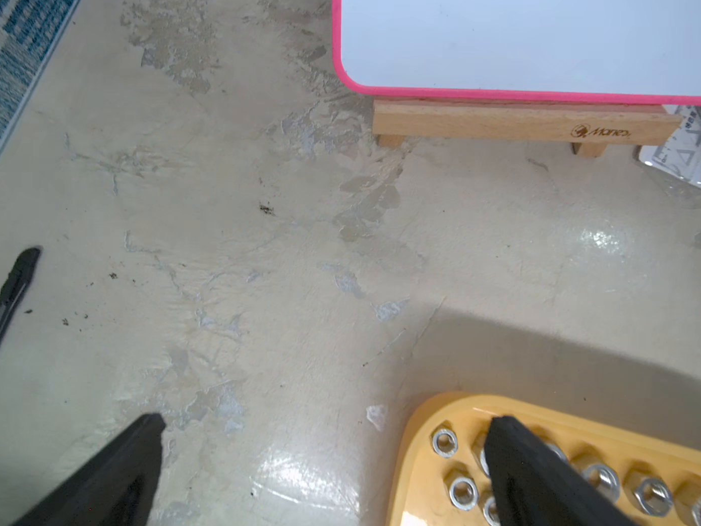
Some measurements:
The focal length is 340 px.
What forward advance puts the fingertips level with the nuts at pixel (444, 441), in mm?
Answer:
88
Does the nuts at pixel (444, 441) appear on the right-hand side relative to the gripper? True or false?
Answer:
true
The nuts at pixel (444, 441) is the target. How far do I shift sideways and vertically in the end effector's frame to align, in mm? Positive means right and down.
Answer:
78, 134
